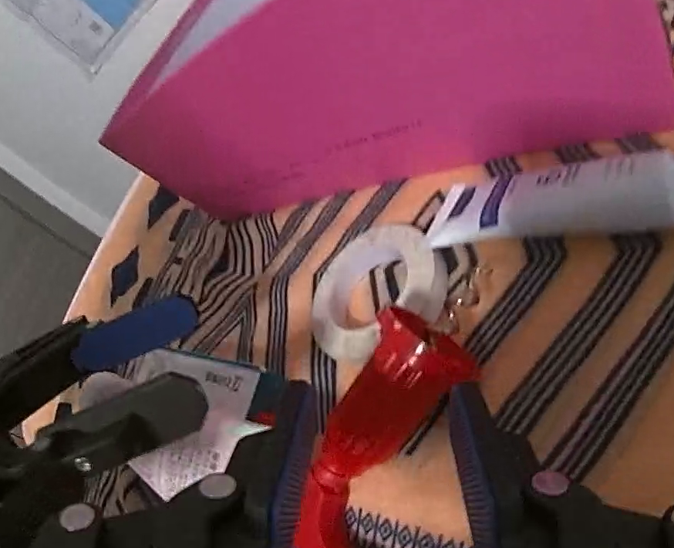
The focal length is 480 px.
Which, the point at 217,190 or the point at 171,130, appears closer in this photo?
the point at 171,130

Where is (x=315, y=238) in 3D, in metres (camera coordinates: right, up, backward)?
(-0.011, 0.018, -0.241)

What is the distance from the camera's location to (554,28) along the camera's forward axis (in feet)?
0.385

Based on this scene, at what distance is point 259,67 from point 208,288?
6.21 inches

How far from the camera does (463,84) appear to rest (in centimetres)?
15.2

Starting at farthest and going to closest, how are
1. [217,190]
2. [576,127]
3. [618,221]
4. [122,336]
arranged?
[217,190]
[122,336]
[576,127]
[618,221]

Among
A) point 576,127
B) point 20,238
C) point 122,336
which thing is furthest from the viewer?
point 20,238

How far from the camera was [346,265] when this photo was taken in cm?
20.2

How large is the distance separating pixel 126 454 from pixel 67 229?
1482mm

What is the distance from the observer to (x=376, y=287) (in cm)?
19.4

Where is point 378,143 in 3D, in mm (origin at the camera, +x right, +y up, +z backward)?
(17, 56, -199)

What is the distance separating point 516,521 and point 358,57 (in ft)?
0.484

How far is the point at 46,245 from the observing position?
128.8 centimetres

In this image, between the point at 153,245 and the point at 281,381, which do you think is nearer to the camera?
the point at 281,381

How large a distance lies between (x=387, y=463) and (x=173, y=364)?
5.31 inches

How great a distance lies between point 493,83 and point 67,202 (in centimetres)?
150.6

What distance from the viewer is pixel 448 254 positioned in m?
0.177

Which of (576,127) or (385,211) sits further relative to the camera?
(385,211)

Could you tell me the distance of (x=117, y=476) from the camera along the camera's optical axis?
0.260 metres

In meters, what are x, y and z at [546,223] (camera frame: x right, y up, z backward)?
(0.065, 0.016, -0.138)

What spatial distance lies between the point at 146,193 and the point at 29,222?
3.444 feet

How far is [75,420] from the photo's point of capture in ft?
0.374

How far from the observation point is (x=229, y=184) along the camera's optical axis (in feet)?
0.889
